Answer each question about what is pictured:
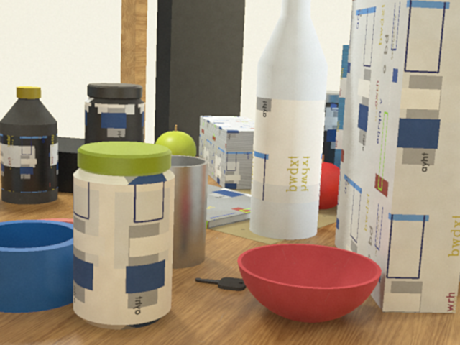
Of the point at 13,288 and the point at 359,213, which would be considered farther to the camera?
the point at 359,213

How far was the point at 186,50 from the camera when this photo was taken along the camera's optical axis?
1.97 meters

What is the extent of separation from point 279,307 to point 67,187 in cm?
49.5

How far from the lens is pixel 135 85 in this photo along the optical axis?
31.92 inches

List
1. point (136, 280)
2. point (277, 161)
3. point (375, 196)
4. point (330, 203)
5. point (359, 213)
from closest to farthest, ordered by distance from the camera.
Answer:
point (136, 280) < point (375, 196) < point (359, 213) < point (277, 161) < point (330, 203)

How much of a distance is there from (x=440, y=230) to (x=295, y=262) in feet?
0.41

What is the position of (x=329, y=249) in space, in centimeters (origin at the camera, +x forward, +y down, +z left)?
(59.4, 6.6, -8.5)

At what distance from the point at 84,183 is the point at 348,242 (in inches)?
11.72

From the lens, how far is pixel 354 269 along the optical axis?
0.57 m

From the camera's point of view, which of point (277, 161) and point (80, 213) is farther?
point (277, 161)

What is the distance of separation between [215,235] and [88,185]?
0.960 feet

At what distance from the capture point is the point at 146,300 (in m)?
0.50

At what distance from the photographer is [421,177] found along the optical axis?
537mm

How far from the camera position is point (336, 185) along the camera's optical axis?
0.87m

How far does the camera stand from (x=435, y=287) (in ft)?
1.82

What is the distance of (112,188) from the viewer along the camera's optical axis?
477 millimetres

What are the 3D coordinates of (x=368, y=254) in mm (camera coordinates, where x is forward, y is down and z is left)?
(604, 71, -120)
